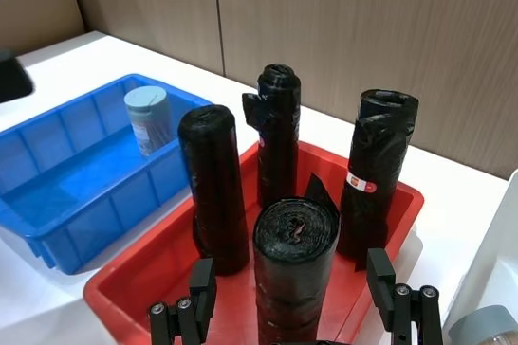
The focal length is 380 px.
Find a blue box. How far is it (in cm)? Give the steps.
Position in the image: (68, 181)
Opposite edges: (2, 226), (180, 90)
Size in pixels = √((180 − 2)² + (226 − 90)²) = 224 px
Physical size ≈ 24.3 cm
Depth = focal length × physical size ÷ size in pixels = 380 × 24.3 ÷ 224 = 41.2 cm
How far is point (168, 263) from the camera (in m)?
0.32
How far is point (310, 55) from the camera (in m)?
0.54
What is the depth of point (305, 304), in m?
0.20
